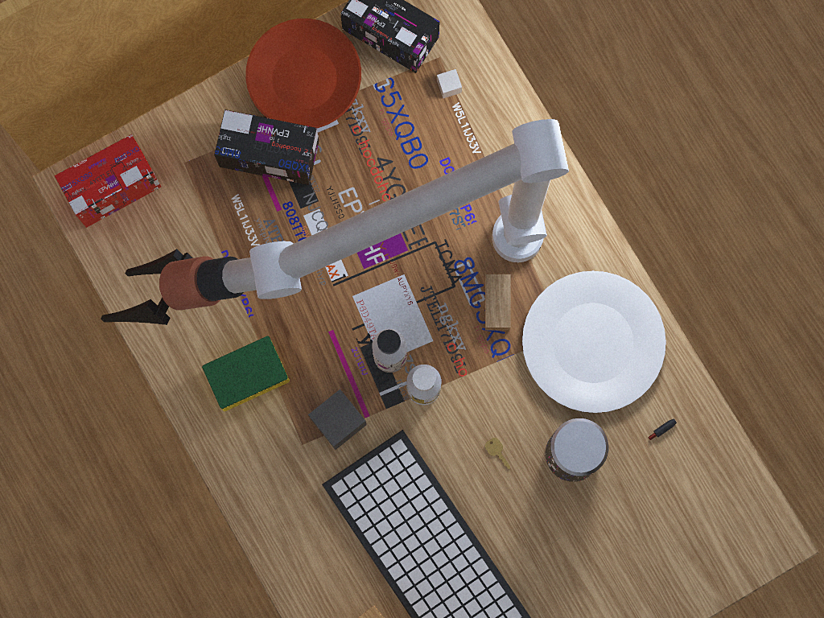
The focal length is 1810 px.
In this picture, how far from the camera is the spot at pixel (35, 423), in feet? 11.0 feet or so.
Now find how far the plate seen at (594, 341) is from the spot at pixel (654, 365). Measure in feet. My estimate is 0.3 feet.
what is distance of the can seen at (576, 450) to the camera
Measure in feet. Maybe 7.6 feet.
Now determine: the spot at pixel (427, 186) or the keyboard seen at (419, 537), which is farther from the camera? The keyboard seen at (419, 537) is further.
The spot at pixel (594, 433) or the spot at pixel (2, 578): which one is farther away from the camera? The spot at pixel (2, 578) is further away.
Check whether the spot at pixel (533, 381) lies at a greater depth than the spot at pixel (799, 161). Nope.
How far from the camera would you say the plate seen at (594, 341) is, in feet? I'd estimate 8.0 feet.
Please determine how far apart the keyboard seen at (419, 537) and the spot at pixel (2, 578) are. Measure in feet. The distance is about 4.0 feet.
